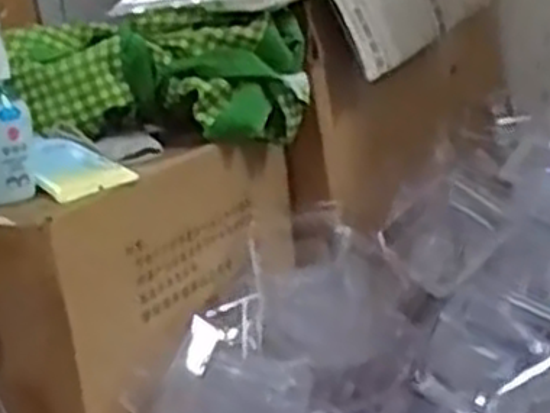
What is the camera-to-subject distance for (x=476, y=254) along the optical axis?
2.454ft

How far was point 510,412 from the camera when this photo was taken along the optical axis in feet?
2.215

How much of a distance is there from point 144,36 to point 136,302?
0.204m

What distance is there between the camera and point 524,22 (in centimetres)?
108.8

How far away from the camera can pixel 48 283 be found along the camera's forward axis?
2.042ft

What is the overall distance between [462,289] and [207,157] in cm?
19.8

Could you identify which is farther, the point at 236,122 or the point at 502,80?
the point at 502,80

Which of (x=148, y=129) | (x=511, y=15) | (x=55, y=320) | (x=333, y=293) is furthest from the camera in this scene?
(x=511, y=15)

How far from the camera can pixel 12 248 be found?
64.0 cm

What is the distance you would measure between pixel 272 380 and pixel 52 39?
31.5 cm

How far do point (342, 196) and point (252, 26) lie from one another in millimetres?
159

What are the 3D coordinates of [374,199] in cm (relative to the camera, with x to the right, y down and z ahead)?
(8.2, -0.6, 88.7)

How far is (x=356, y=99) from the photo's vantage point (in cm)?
87.7

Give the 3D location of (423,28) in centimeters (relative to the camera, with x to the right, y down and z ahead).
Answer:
(12.5, -15.0, 90.6)

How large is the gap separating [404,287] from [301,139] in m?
0.149

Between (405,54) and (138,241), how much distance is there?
30.8cm

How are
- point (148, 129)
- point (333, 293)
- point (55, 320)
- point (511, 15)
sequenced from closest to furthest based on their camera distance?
point (55, 320) → point (333, 293) → point (148, 129) → point (511, 15)

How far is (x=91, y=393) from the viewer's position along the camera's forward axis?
2.111ft

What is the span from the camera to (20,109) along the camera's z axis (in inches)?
25.82

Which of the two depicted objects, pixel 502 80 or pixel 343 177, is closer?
pixel 343 177

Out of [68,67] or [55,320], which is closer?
[55,320]

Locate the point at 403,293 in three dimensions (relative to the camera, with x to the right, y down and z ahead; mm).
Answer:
(89, 60, 745)

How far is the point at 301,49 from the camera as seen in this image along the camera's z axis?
2.619 feet
